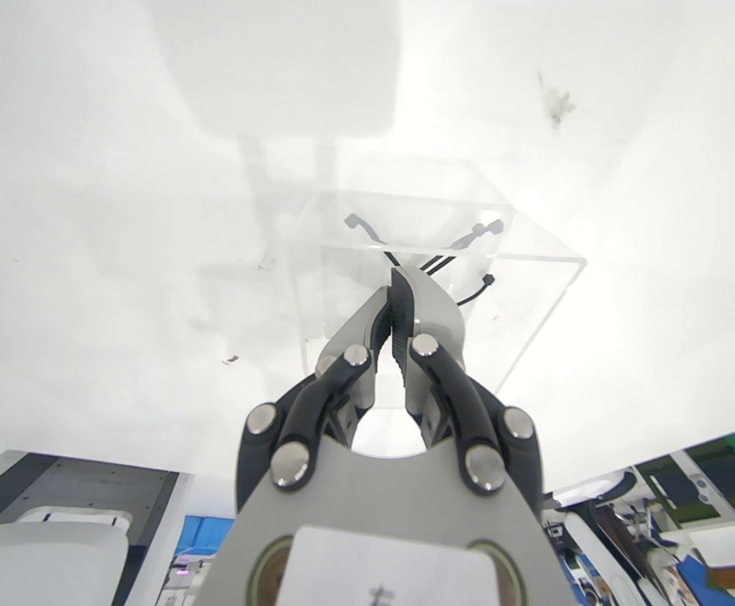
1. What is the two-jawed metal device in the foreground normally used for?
It is used for gripping and picking up objects.
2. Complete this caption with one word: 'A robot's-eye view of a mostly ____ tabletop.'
White
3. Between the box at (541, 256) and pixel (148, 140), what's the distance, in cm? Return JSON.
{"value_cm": 17.0}
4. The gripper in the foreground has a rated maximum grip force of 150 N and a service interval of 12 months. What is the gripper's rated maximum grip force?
150 N
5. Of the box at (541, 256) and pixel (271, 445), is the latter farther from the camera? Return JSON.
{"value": false}
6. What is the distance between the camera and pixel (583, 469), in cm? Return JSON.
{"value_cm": 34.7}
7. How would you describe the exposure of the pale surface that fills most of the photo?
Very bright, nearly washed out
